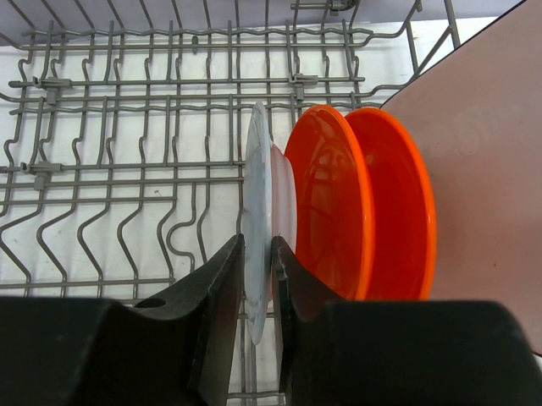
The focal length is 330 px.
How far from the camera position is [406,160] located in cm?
15.8

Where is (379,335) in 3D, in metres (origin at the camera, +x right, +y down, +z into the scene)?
(0.011, 0.012, 0.032)

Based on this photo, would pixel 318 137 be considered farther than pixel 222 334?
Yes

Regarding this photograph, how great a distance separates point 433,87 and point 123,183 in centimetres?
25.2

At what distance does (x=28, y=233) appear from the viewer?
27.9 cm

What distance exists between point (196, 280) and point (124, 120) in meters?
0.266

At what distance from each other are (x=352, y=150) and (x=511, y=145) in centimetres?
7.4

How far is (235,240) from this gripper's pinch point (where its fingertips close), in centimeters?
1.7

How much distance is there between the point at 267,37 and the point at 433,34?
0.173 meters

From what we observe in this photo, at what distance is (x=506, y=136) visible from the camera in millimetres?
155

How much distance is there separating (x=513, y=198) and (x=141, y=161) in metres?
0.273

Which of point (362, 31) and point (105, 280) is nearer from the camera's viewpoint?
point (105, 280)

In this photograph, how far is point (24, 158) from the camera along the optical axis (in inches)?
11.60

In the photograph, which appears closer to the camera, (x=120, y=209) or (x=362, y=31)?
(x=120, y=209)

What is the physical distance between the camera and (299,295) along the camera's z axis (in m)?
0.081

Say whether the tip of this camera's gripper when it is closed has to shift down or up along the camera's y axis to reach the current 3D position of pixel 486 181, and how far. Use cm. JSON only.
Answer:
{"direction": "up", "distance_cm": 3.0}

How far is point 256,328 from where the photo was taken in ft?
0.555

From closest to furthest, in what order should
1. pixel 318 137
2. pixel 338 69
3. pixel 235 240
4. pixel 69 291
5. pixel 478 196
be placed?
pixel 235 240 → pixel 478 196 → pixel 318 137 → pixel 69 291 → pixel 338 69

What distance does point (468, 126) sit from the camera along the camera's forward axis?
178 mm

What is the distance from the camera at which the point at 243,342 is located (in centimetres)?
26.1

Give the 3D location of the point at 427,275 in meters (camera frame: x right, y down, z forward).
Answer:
(0.069, 0.030, 0.145)

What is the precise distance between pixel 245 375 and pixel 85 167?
0.224 metres

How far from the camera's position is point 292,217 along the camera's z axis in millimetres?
168

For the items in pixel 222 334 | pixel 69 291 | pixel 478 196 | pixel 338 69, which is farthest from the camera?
pixel 338 69

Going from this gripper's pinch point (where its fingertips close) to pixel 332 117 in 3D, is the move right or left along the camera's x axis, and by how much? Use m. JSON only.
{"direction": "right", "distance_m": 0.039}

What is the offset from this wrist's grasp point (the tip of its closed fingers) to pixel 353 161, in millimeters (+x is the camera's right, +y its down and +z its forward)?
(44, -38, 5)

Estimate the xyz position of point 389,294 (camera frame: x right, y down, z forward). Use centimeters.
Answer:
(5.4, 4.0, 15.3)
